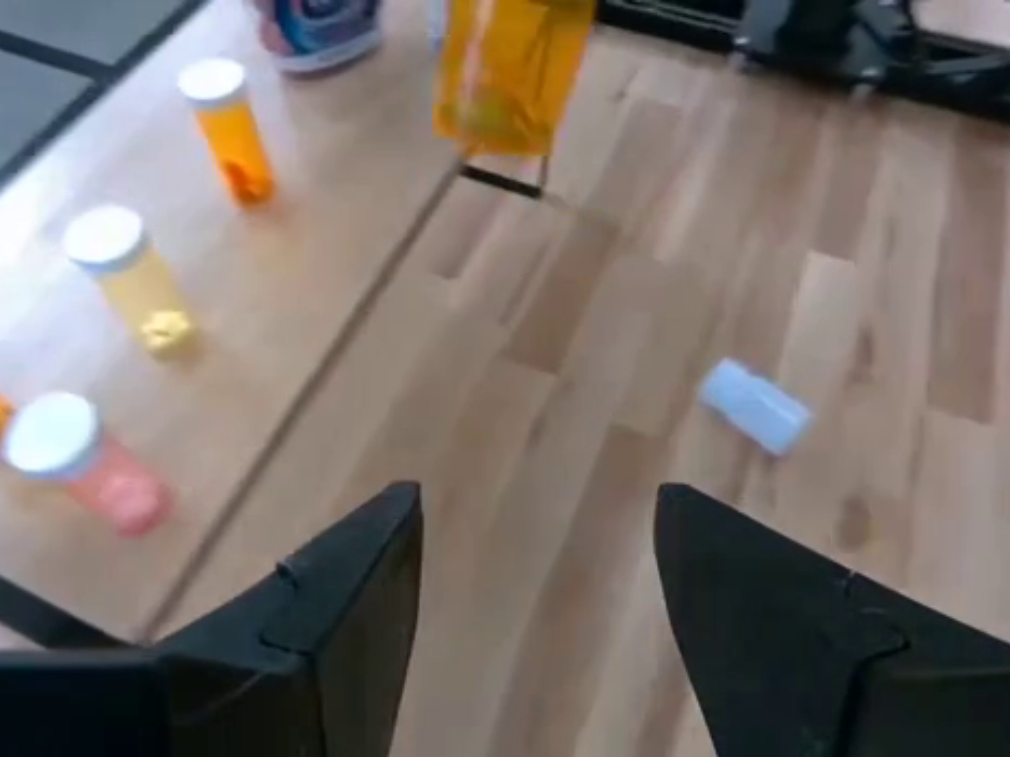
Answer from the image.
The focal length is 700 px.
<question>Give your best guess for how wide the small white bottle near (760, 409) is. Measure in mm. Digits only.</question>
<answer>33</answer>
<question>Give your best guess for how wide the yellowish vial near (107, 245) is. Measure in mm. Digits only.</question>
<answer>24</answer>
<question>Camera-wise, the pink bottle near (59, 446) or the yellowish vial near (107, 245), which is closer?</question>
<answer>pink bottle</answer>
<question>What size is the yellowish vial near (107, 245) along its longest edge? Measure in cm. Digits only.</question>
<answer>6.2</answer>
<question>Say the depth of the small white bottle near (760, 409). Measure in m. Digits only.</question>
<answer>0.414</answer>
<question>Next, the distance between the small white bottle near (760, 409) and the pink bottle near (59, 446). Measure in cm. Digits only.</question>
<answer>35.6</answer>
